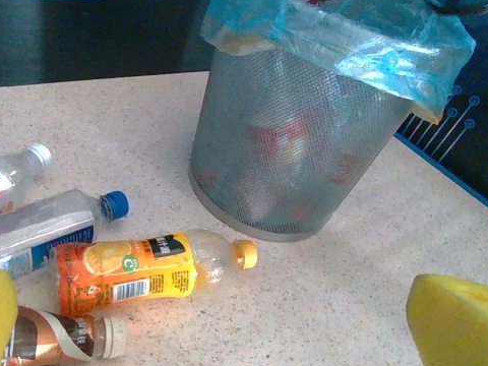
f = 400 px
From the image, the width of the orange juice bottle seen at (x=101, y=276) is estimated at 5 centimetres.
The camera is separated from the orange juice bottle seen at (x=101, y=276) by 34 centimetres.
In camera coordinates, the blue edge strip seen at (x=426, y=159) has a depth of 78 centimetres.
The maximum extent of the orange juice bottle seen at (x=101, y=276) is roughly 20 centimetres.
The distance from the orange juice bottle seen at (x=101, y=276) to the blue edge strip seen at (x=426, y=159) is 70 centimetres.
